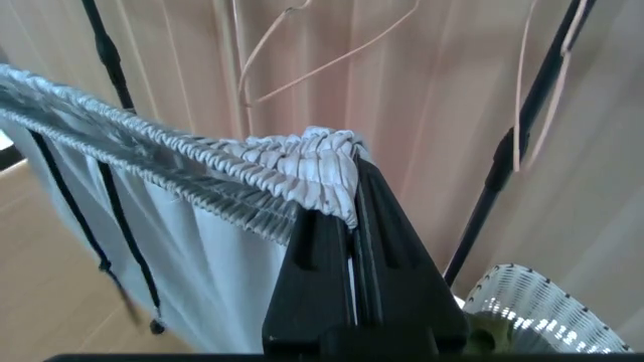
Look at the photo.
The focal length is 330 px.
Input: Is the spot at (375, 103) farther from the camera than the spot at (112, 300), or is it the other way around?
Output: the spot at (112, 300)
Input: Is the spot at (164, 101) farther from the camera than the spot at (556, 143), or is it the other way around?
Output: the spot at (164, 101)
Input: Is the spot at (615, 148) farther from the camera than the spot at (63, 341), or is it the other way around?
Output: the spot at (63, 341)
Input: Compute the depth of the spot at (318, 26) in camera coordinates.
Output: approx. 689 millimeters
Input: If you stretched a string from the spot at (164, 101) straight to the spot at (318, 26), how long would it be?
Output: approx. 537 millimeters
